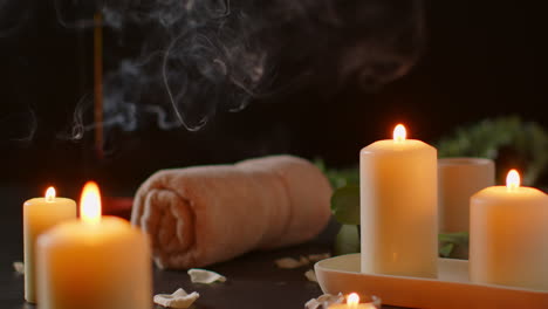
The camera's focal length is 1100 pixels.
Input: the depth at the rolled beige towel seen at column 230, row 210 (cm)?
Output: 119.6 cm
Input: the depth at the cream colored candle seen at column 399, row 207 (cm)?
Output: 101.6 cm
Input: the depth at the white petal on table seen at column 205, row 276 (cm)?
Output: 112.3 cm
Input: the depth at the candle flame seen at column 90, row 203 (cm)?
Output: 83.9 cm
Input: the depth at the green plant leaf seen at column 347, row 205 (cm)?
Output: 115.5 cm
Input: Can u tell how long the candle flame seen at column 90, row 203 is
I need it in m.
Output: 0.031 m
